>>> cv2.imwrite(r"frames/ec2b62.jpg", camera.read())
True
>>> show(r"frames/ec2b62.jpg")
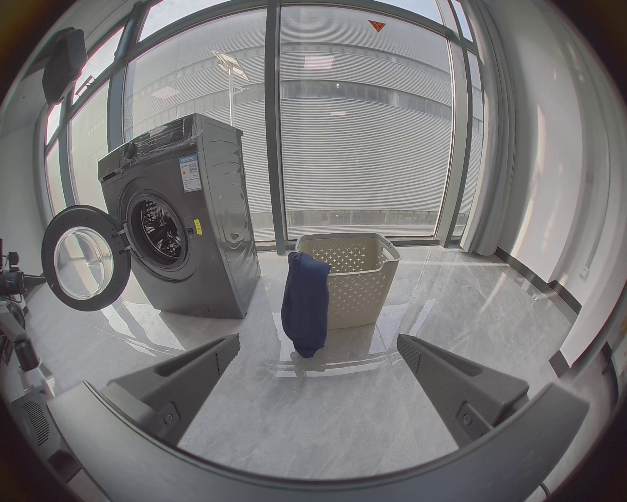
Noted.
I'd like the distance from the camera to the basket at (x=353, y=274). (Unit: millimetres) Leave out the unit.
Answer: 545
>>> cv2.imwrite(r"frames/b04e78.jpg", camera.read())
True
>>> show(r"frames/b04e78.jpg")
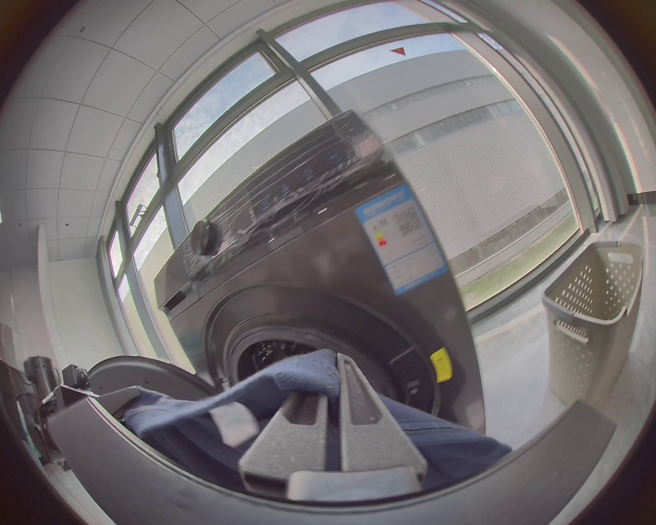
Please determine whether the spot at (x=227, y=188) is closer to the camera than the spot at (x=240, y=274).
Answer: No
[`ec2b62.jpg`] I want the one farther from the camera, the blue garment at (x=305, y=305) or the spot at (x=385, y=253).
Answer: spot at (x=385, y=253)
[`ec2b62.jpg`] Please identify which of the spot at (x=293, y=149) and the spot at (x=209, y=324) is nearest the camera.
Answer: spot at (x=209, y=324)
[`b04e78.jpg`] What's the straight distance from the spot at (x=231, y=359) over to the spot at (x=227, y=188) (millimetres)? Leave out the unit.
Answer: 1258
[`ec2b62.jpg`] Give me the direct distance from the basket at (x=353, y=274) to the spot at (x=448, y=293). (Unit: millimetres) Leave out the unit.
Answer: 770
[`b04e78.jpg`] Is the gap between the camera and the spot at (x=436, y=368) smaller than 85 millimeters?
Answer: No
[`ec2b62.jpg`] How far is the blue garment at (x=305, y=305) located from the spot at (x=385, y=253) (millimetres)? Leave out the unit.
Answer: 408
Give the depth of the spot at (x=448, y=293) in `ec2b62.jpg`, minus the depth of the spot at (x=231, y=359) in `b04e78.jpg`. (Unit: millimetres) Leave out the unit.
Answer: 553
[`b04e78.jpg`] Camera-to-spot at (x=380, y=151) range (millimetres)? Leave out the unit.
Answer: 171
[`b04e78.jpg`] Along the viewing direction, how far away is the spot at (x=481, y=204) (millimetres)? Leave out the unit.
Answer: 795
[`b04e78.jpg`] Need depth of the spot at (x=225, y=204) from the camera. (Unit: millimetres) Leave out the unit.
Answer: 244
